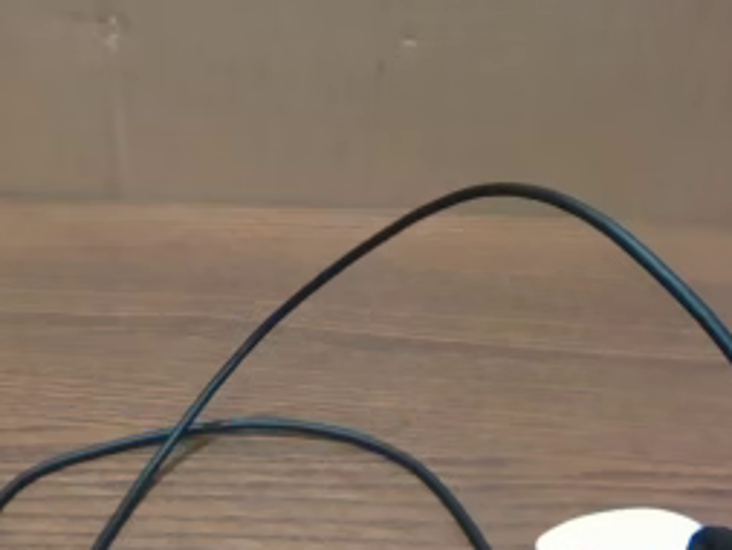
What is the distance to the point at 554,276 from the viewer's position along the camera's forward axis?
56.1 cm

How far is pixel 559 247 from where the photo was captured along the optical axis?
23.47 inches

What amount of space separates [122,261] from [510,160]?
25.4cm

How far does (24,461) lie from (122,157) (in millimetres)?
285

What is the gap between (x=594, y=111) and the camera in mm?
604

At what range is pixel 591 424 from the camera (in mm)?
438

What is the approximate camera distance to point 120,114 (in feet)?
1.998

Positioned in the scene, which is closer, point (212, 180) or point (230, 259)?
point (230, 259)

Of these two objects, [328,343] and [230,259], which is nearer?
[328,343]

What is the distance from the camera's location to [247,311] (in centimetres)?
50.8

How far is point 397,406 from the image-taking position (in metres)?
0.439

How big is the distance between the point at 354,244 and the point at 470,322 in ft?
0.343

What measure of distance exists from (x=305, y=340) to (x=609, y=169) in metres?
0.248

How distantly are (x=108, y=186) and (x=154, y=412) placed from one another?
25.4 centimetres

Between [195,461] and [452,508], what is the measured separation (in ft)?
0.350

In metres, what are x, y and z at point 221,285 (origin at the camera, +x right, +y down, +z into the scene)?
(-0.083, 0.006, 0.530)

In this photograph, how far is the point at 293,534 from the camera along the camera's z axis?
36.2 centimetres

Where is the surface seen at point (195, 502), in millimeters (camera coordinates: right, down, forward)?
(-69, 91, 374)

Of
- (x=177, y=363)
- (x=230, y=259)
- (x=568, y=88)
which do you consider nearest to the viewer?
(x=177, y=363)

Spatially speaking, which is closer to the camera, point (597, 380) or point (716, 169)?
point (597, 380)

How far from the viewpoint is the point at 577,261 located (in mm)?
577

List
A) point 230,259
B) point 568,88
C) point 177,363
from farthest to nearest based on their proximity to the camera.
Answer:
point 568,88 → point 230,259 → point 177,363

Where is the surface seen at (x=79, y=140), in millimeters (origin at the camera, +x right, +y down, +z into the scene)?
(-196, -92, 617)
